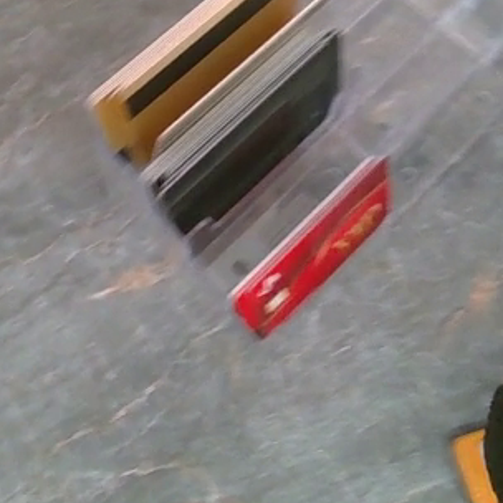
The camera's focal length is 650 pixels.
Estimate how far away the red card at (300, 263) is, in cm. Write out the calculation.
Real span ~ 9.2 cm
Edge pixels: (243, 320), (389, 176)
Span in pixels = sqrt((389 - 243)**2 + (320 - 176)**2) = 205 px
Depth = focal length * real span / span in pixels = 650 * 9.2 / 205 = 29.2 cm
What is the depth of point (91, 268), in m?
0.311
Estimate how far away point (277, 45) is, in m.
0.230
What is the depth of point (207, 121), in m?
0.226
